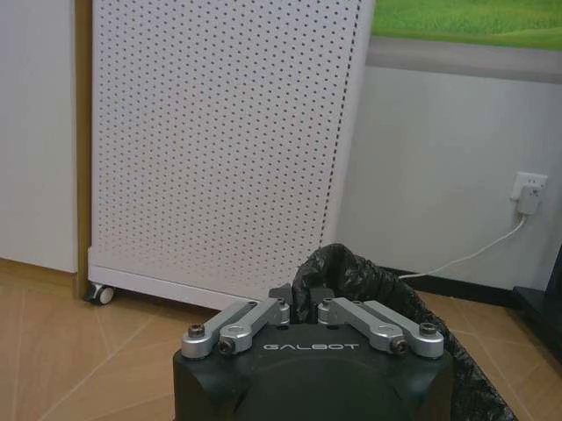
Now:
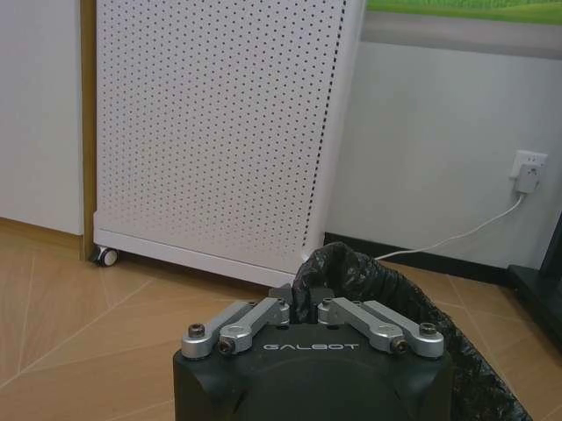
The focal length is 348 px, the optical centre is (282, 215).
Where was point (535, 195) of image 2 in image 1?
[536, 216]
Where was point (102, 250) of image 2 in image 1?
[97, 288]
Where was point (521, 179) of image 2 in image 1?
[522, 200]
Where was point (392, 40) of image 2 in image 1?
[390, 64]
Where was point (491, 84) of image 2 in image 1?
[490, 107]
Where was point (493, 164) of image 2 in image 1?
[495, 186]
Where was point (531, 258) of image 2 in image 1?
[536, 279]
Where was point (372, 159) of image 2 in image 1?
[374, 182]
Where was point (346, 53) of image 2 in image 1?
[356, 83]
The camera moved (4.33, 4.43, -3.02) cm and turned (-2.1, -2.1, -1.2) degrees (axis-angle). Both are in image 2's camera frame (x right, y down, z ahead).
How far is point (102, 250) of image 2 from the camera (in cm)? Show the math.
Match in image 1: (97, 288)
Lens distortion: small
Without the rotation = (97, 288) rotated by (2.1, 2.1, 1.2) degrees = (113, 270)
Disparity in y = 270 - 250 = 20 px
Pixels from centre = 270 - 215 = 55 px
Depth = (focal length * move down - pixels from centre * move ahead) / disparity = (348 * 4.43 - 55 * (-3.02)) / 20 = (1541.64 - (-166.1)) / 20 = 1707.74 / 20 = 85.4 cm
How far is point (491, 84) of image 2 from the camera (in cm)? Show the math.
Match in image 1: (490, 107)
Lens distortion: small
Without the rotation = (490, 107) rotated by (2.1, 2.1, 1.2) degrees = (513, 95)
Disparity in x = 513 - 491 = 22 px
Pixels from centre = 513 - 282 = 231 px
Depth = (focal length * move right - pixels from centre * move ahead) / disparity = (348 * 4.33 - 231 * (-3.02)) / 22 = (1506.84 - (-697.62)) / 22 = 2204.46 / 22 = 100.2 cm
